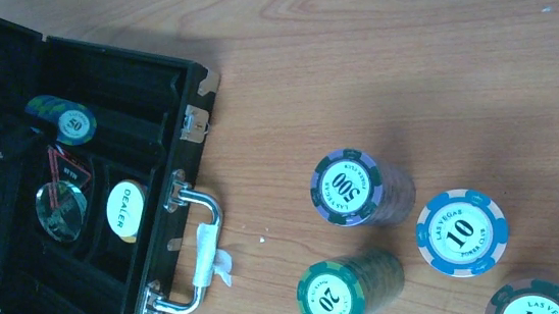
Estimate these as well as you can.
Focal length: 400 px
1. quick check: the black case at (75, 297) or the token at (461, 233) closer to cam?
The token.
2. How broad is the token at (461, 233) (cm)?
About 4.0 cm.
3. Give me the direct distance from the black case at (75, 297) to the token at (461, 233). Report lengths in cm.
About 37.4 cm.
